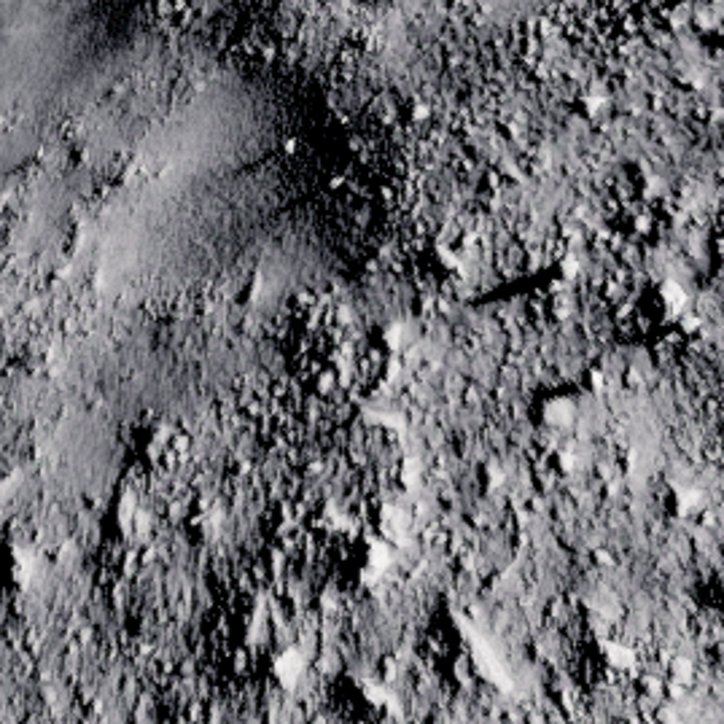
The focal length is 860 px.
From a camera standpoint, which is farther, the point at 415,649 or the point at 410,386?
the point at 410,386

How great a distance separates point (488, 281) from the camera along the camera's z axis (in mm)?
2174

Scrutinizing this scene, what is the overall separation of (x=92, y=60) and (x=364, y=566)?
2369 millimetres

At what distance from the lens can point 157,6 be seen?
3.28 m

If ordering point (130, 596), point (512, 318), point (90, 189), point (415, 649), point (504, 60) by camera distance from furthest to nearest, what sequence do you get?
point (90, 189) > point (504, 60) > point (130, 596) > point (512, 318) > point (415, 649)

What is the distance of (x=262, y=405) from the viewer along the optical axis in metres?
2.31

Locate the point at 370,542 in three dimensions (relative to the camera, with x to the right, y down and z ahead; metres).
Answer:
(0.02, 0.39, 2.04)

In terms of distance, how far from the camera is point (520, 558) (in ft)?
6.19

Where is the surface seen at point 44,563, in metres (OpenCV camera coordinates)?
(-0.86, 0.52, 2.40)

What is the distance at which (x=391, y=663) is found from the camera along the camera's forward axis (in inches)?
75.5

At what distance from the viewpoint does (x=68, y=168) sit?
308cm

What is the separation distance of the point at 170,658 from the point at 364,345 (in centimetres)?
88

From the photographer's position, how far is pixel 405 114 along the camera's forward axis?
2.51m

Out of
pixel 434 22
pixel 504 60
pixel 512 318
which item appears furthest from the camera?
pixel 434 22

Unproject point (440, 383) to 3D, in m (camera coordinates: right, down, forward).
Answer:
(0.19, 0.04, 2.12)

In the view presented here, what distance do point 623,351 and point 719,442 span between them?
0.93 feet

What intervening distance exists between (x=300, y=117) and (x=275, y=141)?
0.11 m

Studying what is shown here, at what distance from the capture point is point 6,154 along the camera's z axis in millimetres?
3282

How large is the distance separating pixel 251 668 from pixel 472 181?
133cm

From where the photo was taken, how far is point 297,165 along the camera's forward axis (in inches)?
103

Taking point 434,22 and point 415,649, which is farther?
point 434,22

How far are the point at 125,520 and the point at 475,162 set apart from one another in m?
1.35
